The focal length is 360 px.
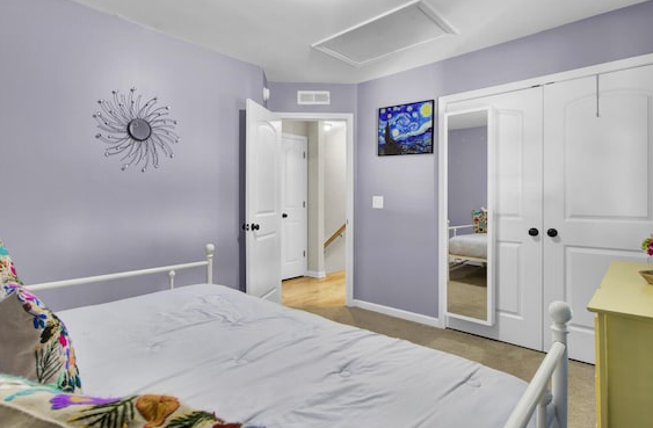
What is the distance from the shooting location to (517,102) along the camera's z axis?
2.78 meters

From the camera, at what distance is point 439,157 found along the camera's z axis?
324 cm

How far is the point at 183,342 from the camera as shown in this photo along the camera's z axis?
1384 millimetres

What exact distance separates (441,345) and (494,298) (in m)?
0.58

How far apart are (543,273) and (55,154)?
3438 mm

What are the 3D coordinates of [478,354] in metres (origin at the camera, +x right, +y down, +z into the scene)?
(1.14, 1.05, 2.69)

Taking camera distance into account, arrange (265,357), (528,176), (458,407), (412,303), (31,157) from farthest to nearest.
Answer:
(412,303) > (528,176) > (31,157) > (265,357) > (458,407)

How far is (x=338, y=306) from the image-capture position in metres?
3.94

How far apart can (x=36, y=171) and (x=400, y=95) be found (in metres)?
2.93

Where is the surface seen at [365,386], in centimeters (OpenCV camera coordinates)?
(12, 51, 107)

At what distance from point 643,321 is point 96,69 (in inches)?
124

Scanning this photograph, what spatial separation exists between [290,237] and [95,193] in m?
2.97

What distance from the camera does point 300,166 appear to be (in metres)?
5.28

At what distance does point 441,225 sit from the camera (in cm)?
324

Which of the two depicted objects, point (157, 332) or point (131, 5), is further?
point (131, 5)

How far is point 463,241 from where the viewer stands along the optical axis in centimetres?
311

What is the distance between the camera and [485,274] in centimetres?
298

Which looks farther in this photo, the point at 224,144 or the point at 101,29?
the point at 224,144

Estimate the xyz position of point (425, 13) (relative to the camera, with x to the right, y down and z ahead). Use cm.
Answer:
(65, -132, 235)

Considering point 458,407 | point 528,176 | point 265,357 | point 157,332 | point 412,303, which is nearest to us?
point 458,407

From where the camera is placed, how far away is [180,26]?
8.67ft

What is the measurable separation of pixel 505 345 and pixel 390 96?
2460 mm
